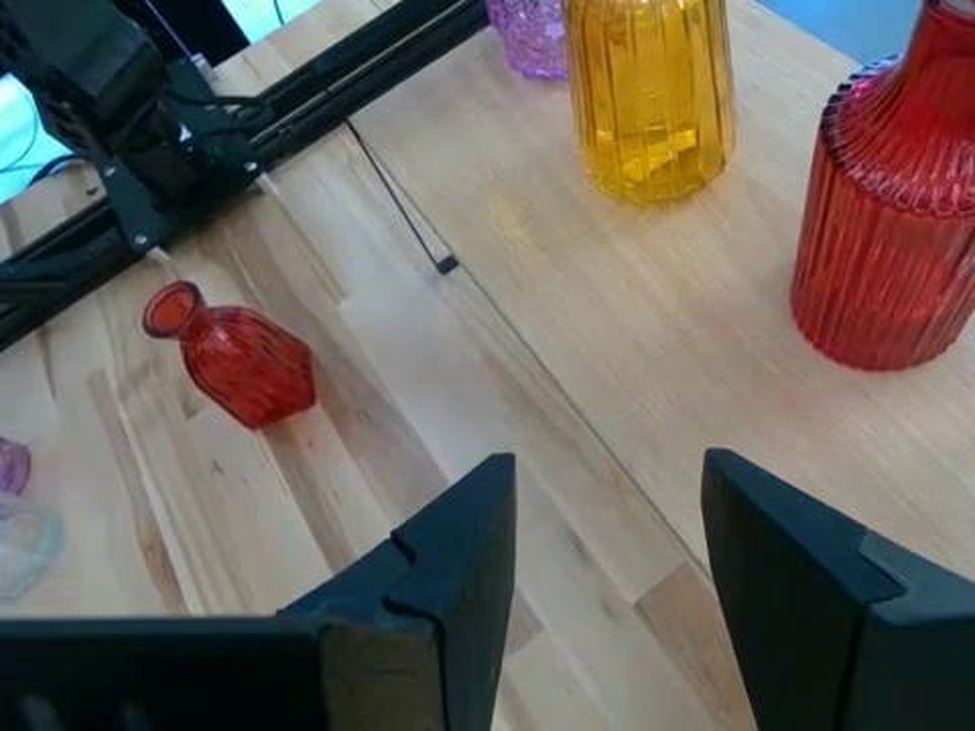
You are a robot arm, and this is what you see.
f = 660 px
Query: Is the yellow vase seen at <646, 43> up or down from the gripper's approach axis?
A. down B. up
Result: B
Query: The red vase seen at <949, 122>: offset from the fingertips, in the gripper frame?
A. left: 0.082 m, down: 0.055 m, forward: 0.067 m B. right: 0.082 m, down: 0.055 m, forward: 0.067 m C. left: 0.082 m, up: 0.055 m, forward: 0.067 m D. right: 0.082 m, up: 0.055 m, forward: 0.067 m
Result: D
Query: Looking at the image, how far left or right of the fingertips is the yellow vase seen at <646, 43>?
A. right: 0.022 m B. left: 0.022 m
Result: A
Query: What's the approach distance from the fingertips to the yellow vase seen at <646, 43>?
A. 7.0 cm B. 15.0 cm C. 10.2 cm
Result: B
